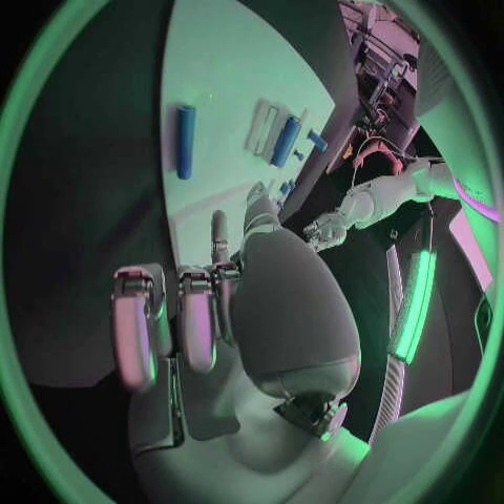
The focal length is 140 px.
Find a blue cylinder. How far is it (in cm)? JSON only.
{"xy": [186, 114], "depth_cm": 7.6}
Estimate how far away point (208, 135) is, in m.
0.116
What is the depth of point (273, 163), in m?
0.192
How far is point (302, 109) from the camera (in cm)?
18.1
